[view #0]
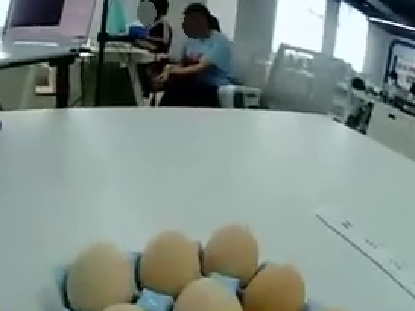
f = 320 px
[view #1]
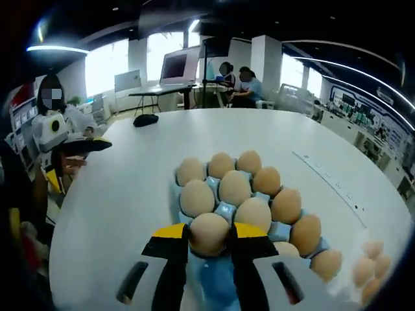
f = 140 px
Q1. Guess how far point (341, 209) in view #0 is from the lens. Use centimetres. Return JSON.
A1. {"answer_cm": 40.9}

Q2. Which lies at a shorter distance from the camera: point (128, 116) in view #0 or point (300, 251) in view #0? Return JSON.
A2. {"answer": "point (300, 251) in view #0"}

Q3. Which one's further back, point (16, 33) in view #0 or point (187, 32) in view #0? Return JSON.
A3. {"answer": "point (187, 32) in view #0"}

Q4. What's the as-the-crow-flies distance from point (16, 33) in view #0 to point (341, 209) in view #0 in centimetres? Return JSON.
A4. {"answer_cm": 85.7}

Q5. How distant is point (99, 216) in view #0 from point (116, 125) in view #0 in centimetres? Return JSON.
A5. {"answer_cm": 28.3}

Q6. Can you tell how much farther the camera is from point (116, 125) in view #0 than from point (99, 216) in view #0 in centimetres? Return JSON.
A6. {"answer_cm": 25.4}

